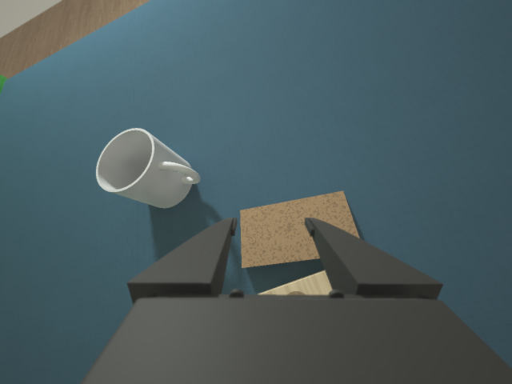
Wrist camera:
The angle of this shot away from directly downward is 24°.
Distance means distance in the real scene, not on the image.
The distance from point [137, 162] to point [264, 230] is 22 cm.
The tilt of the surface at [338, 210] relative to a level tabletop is 11°.
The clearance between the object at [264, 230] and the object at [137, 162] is 7 cm.
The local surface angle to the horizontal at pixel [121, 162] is 90°.
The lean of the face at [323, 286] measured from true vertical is 90°.
